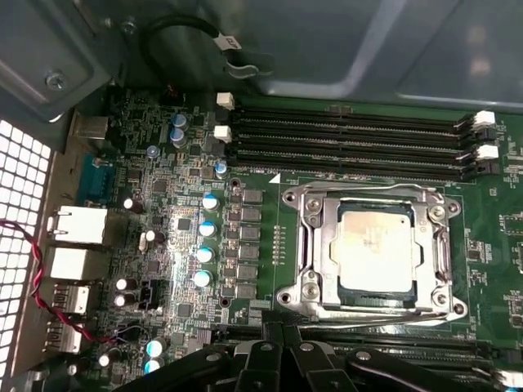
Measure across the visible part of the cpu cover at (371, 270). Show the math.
Actual span ≈ 7.6 cm
Opposite edges: (370, 326), (374, 186)
Span in the image = √((374 - 370)² + (326 - 186)²) = 140 px
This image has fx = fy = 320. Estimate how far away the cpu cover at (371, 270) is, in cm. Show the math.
Distance from the camera = focal length · actual span / span in the image = 320 · 7.6 / 140 = 17.4 cm
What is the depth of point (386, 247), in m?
0.173
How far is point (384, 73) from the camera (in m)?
0.174
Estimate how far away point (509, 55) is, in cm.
15.4
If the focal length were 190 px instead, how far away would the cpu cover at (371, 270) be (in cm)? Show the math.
Distance from the camera = focal length · actual span / span in the image = 190 · 7.6 / 140 = 10.3 cm
